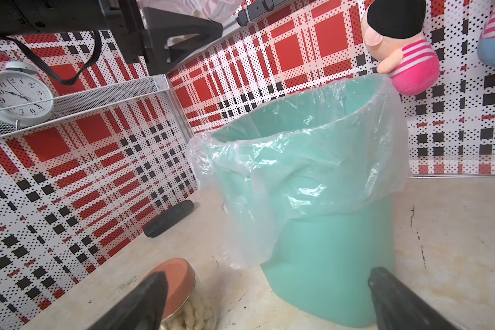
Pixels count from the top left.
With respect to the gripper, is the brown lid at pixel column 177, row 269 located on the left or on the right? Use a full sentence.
Aligning the TCP with the brown lid requires a shift to the left.
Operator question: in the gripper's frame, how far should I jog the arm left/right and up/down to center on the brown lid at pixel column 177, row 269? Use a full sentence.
Aligning the claw with the brown lid at pixel column 177, row 269 in the gripper frame takes 130 mm to the left and 170 mm down.
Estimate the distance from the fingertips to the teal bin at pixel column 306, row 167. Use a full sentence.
From the end effector fingertips to the teal bin at pixel column 306, row 167 it is 106 mm.
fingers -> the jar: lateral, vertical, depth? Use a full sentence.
In the tool frame, the jar is offset from the fingertips by 110 mm to the left, 221 mm down and 106 mm forward.
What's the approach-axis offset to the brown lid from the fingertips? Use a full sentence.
The along-axis distance from the fingertips to the brown lid works out to 147 mm.
